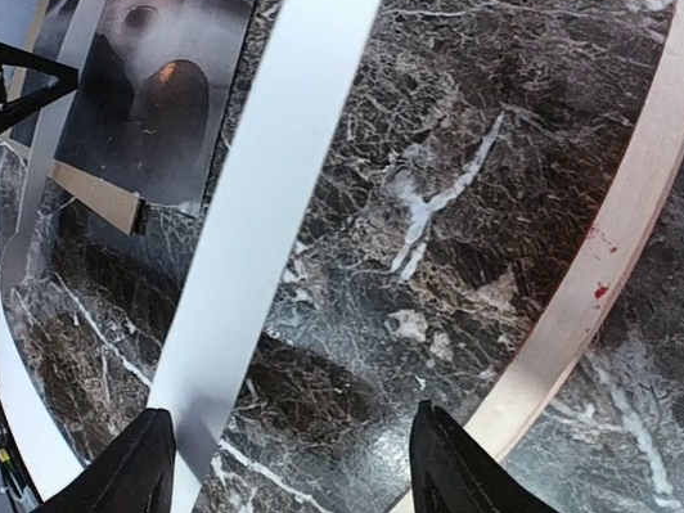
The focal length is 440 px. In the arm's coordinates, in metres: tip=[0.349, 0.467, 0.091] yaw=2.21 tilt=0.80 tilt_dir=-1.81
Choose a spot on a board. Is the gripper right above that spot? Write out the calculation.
Board: at (577, 309)
Spot straight below the gripper: (401, 368)
Gap right in the image ≈ 0.064 m
Gap up in the image ≈ 0.024 m
Image right, in the arm's axes = (cos(yaw), sin(yaw)) = (cos(2.21), sin(2.21)) = (-0.597, 0.803)
Image up, in the arm's axes = (-sin(yaw), cos(yaw)) = (-0.803, -0.597)
Move = gap right * image right + gap up * image up = 0.064 * (-0.597, 0.803) + 0.024 * (-0.803, -0.597) = (-0.057, 0.037) m
Target = tip + move = (0.349, 0.467) + (-0.057, 0.037) = (0.292, 0.504) m
Distance to move = sqrt((-0.057)^2 + 0.037^2) = 0.068 m
Lined up (within 0.02 m)? 0.068 >= 0.02, so no
